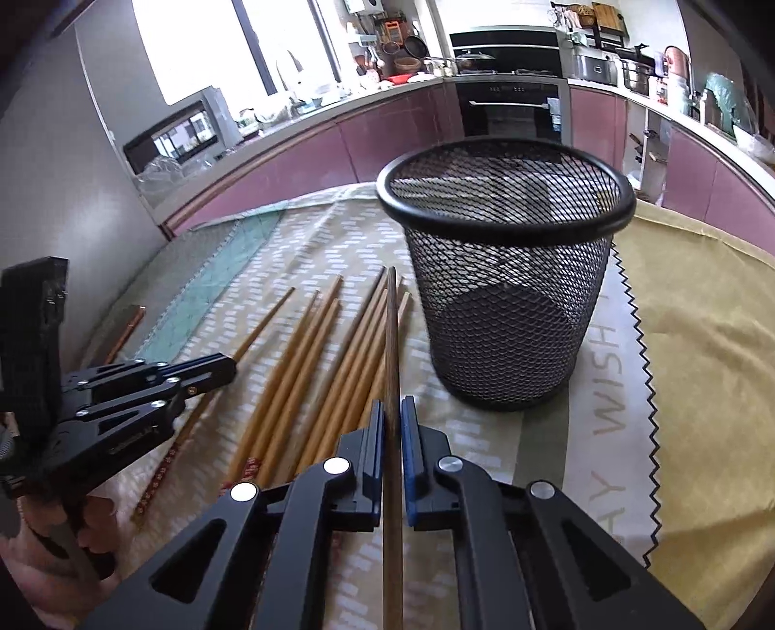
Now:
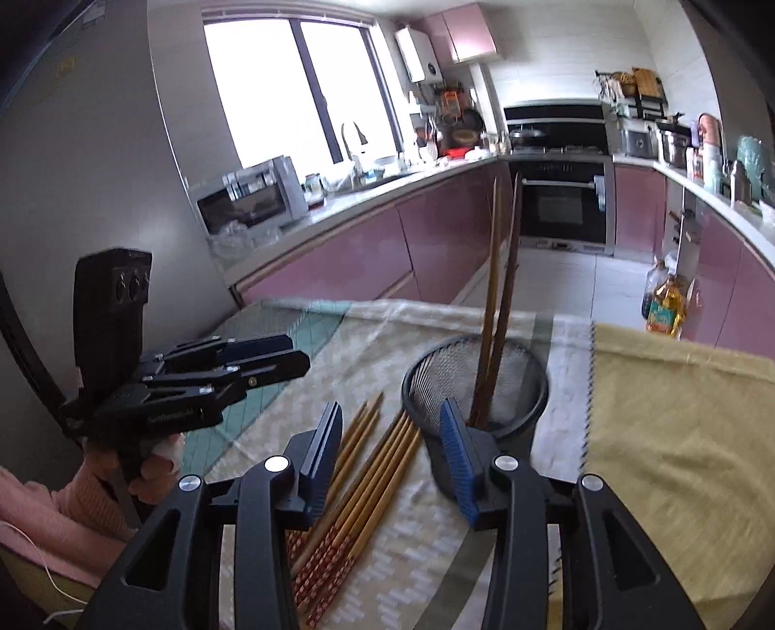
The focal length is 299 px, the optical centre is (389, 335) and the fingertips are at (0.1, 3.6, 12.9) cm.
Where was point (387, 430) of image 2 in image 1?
[352, 322]
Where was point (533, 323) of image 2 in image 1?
[522, 186]
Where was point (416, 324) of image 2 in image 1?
[375, 199]
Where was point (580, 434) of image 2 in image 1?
[624, 300]
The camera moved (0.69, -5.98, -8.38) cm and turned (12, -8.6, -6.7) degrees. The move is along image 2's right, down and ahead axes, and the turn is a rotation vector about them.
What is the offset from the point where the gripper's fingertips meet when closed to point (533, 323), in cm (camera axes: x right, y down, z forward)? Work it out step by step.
Match in image 1: (522, 186)
Lens distortion: too large to triangulate
Estimated depth ≈ 31.7 cm
Right of the camera ≈ 16.6 cm
Down from the camera ≈ -1.4 cm
Offset = (right, down, depth) − fingertips = (16.6, -1.4, 31.7) − (0.1, 3.6, 12.9) = (16.5, -5.0, 18.8) cm
Between the fingers? no
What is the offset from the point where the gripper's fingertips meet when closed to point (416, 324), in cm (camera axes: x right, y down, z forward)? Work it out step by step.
Match in image 1: (375, 199)
Lens distortion: too large to triangulate
Estimated depth ≈ 38.4 cm
Right of the camera = (x − centre x) × depth / focal length = (416 − 389) × 38.4 / 299 = 3.5 cm
Down from the camera = (y − centre y) × depth / focal length = (324 − 335) × 38.4 / 299 = -1.4 cm
Offset = (right, down, depth) − fingertips = (3.5, -1.4, 38.4) − (0.1, 3.6, 12.9) = (3.4, -5.0, 25.5) cm
Between the fingers? no
